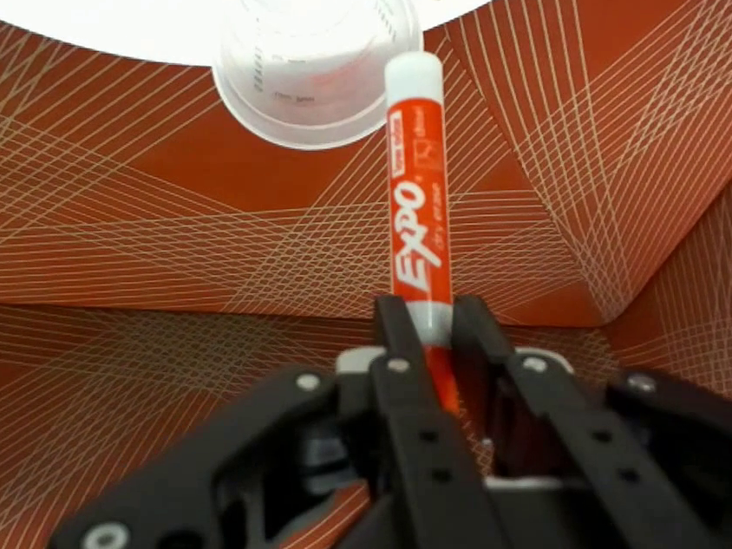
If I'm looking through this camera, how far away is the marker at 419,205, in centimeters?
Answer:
The marker at 419,205 sits about 17.3 centimeters away.
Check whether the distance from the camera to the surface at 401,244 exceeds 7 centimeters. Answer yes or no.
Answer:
Yes
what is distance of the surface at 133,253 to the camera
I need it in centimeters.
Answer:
Roughly 82.3 centimeters.
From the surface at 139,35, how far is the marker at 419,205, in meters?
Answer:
Roughly 0.270 meters in a straight line.
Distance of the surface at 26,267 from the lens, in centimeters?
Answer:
The depth is 80.7 centimeters.
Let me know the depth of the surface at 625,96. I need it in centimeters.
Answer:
Estimated at 80.3 centimeters.
